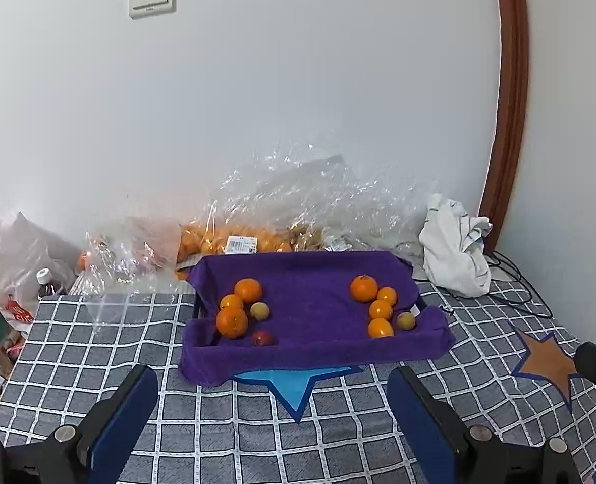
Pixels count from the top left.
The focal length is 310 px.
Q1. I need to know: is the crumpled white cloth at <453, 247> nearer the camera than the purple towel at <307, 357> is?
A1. No.

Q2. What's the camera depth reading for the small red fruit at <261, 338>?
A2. 14.3 inches.

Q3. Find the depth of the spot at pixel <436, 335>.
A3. 14.5 inches.

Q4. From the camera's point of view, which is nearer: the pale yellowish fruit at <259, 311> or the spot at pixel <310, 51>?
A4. The pale yellowish fruit at <259, 311>.

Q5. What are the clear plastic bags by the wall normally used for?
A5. Holding and carrying items

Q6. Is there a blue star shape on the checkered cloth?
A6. Yes, part of a blue star shape shows on the checkered cloth.

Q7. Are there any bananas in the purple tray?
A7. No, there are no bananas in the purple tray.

